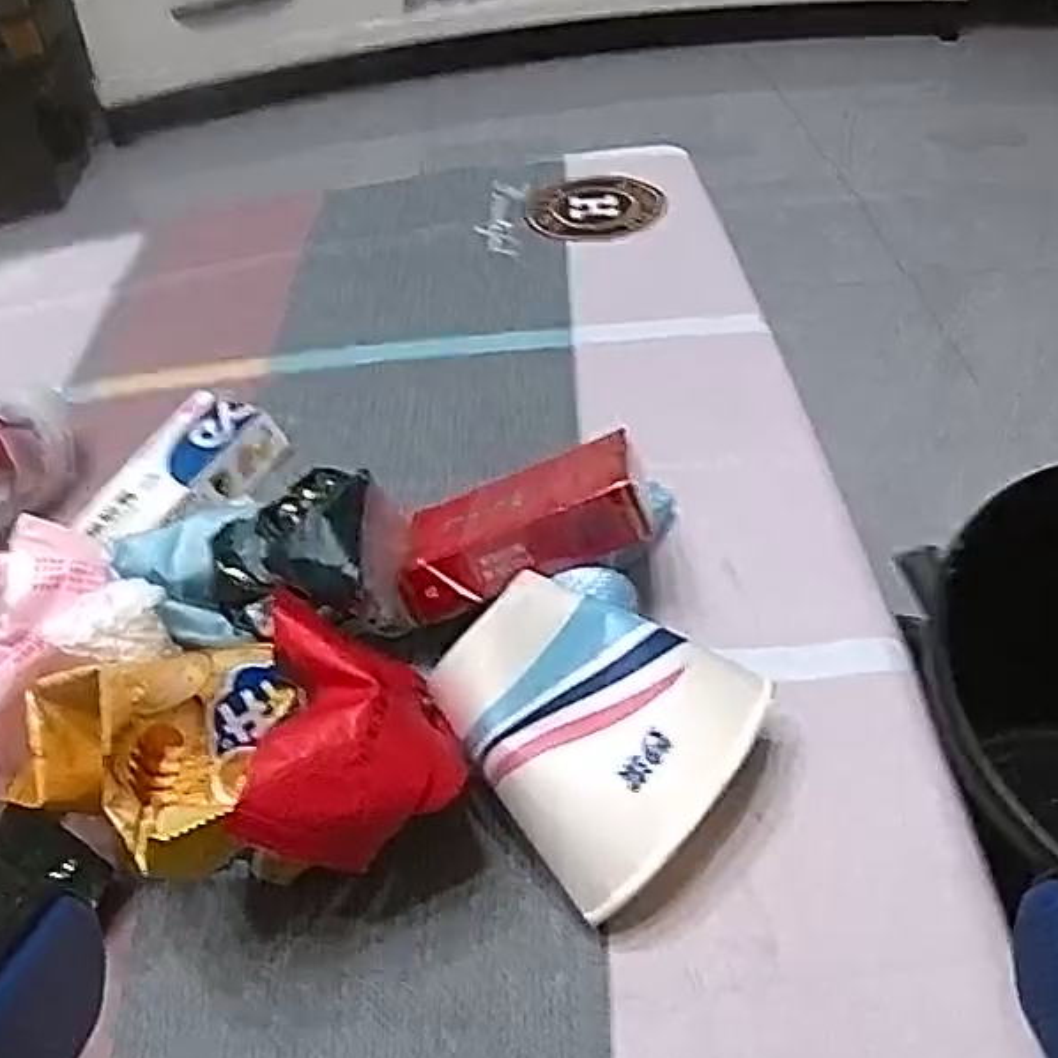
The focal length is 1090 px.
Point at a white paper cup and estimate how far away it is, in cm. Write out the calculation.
Location: (611, 745)
Edge pixels: (470, 626), (703, 824)
Span in the image = sqrt((703 - 470)**2 + (824 - 626)**2) = 306 px
Real span ~ 8.6 cm
Depth = focal length * real span / span in the image = 1090 * 8.6 / 306 = 30.6 cm
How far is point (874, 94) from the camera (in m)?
1.688
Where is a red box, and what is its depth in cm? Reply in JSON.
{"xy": [531, 524], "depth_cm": 35.8}
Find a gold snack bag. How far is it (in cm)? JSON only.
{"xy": [133, 745], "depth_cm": 28.7}
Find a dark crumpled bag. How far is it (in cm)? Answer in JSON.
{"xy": [301, 524], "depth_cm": 33.4}
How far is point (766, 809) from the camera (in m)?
0.335
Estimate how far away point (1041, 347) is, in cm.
117.0
